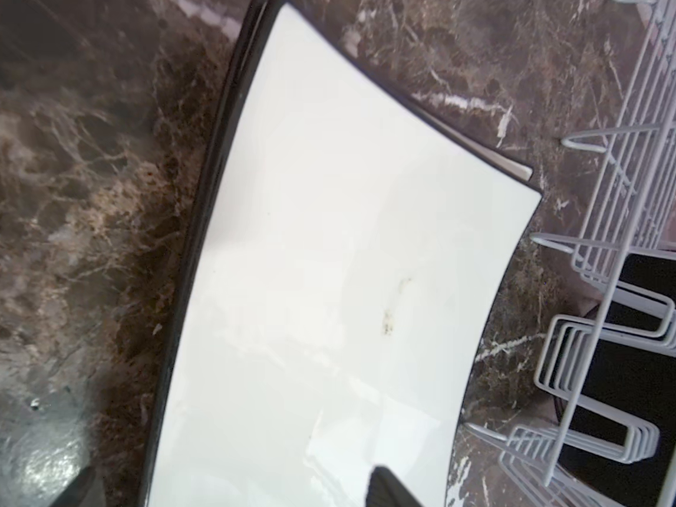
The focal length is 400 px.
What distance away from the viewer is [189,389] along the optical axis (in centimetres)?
13.2

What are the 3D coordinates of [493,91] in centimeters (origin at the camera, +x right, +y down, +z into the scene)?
(9.2, -9.5, 28.7)

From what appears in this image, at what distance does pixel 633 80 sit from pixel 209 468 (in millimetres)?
495

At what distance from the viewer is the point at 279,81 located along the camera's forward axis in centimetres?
12.8

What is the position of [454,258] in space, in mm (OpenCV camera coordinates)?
(60, 3, 245)

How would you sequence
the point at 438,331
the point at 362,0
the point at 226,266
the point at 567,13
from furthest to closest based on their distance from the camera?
the point at 567,13
the point at 438,331
the point at 362,0
the point at 226,266

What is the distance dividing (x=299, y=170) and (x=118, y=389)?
4.06 inches

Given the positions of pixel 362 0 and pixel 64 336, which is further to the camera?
pixel 362 0

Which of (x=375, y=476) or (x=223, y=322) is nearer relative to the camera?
(x=375, y=476)

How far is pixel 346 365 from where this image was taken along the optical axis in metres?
0.200

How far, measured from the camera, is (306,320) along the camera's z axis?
172 mm

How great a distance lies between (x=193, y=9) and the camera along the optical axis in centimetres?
13.1

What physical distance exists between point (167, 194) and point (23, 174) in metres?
0.047

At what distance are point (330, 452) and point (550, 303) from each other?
0.307 m

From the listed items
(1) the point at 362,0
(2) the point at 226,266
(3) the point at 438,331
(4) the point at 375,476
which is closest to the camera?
(4) the point at 375,476

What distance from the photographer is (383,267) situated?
0.670ft

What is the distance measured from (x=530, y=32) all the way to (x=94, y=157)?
295 millimetres

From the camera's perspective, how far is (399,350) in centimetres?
23.0

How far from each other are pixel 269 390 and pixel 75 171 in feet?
0.358

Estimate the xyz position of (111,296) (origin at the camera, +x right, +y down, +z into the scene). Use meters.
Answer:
(-0.080, 0.014, 0.125)

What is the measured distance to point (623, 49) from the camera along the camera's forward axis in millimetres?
433

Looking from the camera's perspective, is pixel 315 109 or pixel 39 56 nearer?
pixel 39 56

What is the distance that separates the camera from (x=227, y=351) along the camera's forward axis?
0.143 meters
